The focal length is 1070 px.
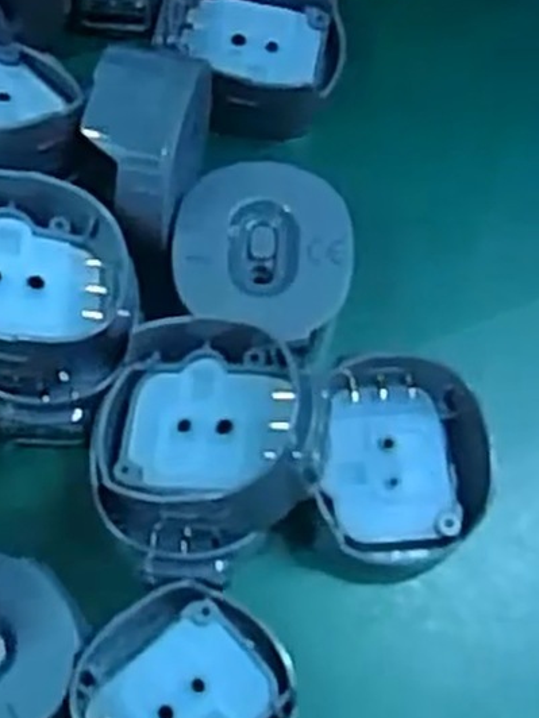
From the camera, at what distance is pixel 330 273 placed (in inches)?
5.87

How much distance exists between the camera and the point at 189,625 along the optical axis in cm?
13.3

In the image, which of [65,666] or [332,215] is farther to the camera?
[332,215]

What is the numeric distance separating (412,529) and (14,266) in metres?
0.06

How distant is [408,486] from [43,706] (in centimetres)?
5.6

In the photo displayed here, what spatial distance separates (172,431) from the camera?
13.4 centimetres

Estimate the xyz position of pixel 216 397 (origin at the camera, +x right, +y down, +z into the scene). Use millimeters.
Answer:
(-7, 5, 135)

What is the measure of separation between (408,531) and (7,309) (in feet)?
0.20

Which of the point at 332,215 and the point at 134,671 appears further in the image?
the point at 332,215

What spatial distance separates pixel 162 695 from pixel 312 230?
0.217ft

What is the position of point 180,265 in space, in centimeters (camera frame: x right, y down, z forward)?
(-1.2, -1.3, 14.8)

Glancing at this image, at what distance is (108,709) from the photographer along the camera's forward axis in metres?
0.13

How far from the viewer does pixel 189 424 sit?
5.28 inches

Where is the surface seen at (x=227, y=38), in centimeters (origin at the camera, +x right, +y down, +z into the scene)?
(-0.7, -5.0, 17.1)

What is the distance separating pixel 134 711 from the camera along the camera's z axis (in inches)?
5.07

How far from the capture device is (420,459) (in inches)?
5.76

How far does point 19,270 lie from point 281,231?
0.04m

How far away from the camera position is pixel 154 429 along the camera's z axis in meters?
0.14

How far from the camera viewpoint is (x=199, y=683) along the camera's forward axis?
13.0 centimetres
